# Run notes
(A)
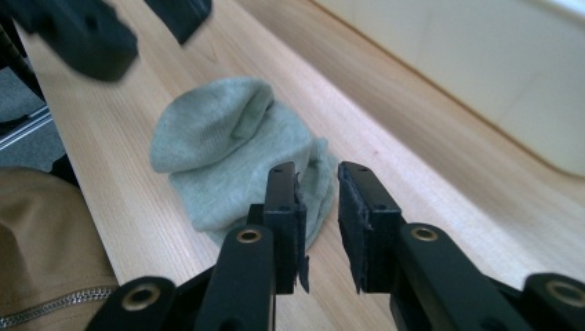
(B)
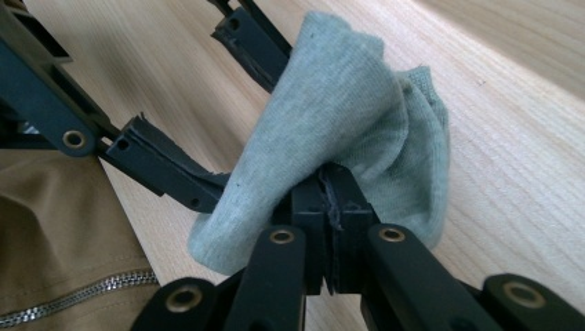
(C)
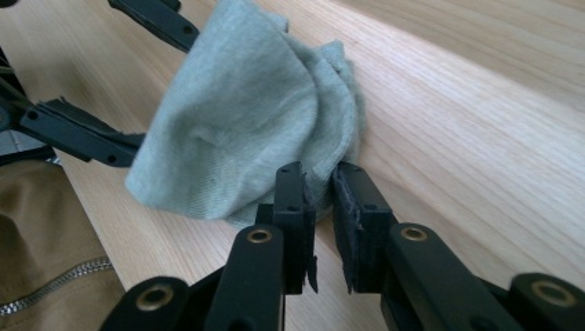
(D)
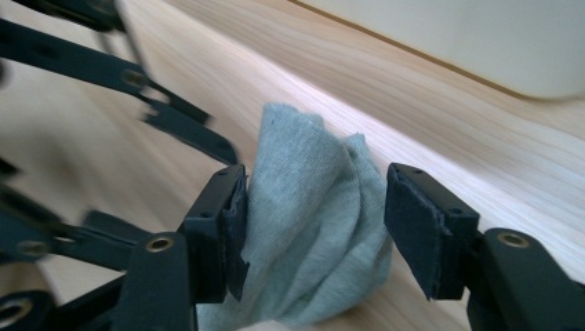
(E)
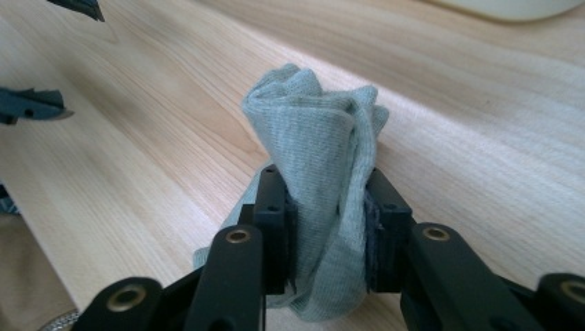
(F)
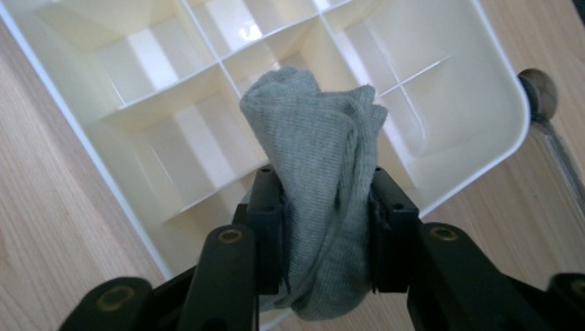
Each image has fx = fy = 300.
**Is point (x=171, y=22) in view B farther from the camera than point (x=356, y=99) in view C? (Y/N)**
Y

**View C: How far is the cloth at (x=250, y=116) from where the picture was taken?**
9.4 centimetres

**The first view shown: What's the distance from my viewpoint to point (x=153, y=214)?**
18.2 centimetres

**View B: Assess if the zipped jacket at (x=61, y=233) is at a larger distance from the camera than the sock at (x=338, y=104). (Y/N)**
Y

